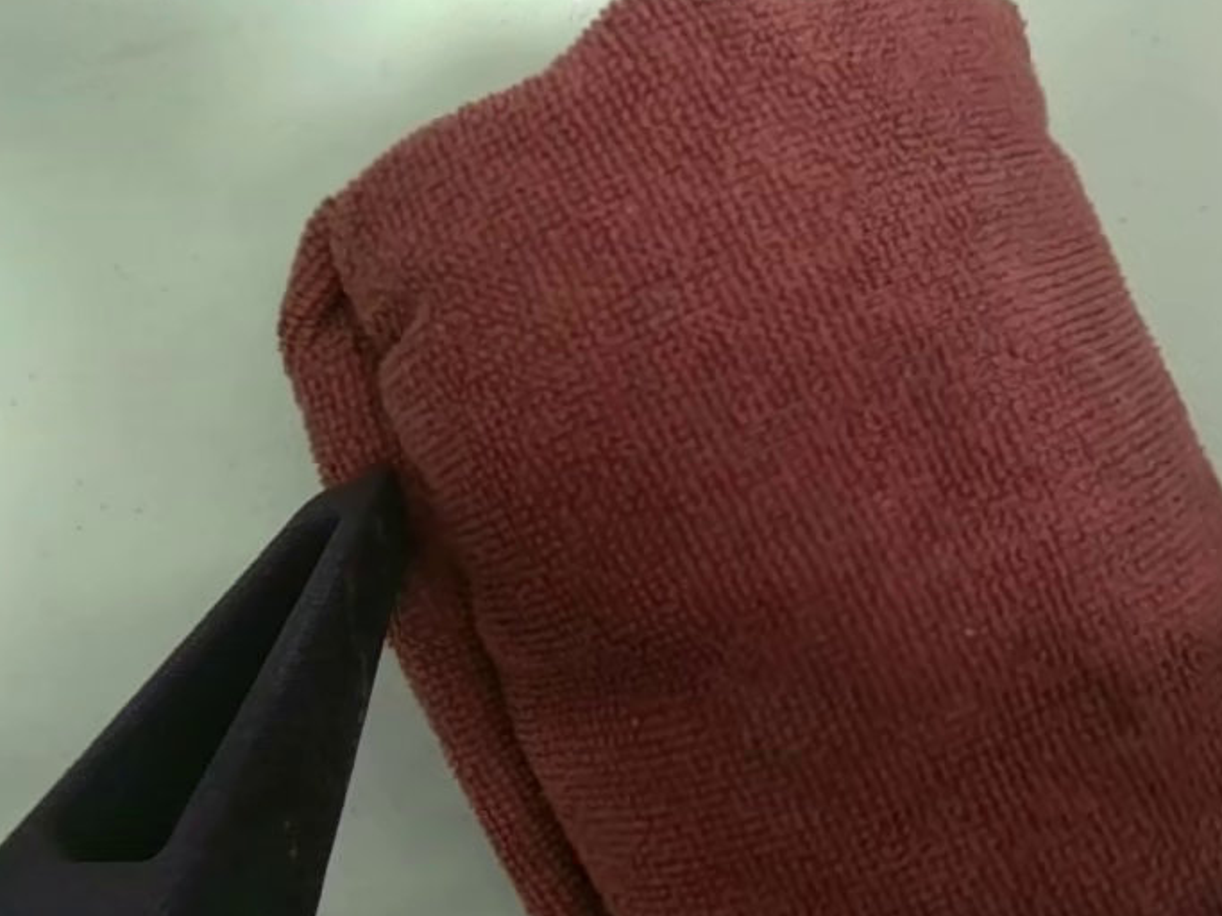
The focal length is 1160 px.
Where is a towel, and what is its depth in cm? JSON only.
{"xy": [854, 605], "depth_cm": 10.0}
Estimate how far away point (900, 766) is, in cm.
10.1
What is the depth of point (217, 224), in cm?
15.1
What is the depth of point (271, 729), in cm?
8.5
